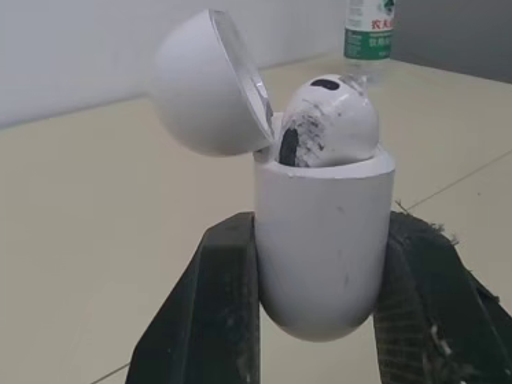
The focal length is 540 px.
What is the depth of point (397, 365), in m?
0.07
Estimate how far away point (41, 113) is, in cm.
60.9
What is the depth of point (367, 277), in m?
0.08
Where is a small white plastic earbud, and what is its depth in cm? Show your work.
Position in the image: (331, 121)
Edge pixels: (282, 120), (378, 120)
Apparent size = 378 - 282 = 96 px
Real size ≈ 1.4 cm
Depth = focal length * real size / apparent size = 540 * 1.4 / 96 = 7.9 cm
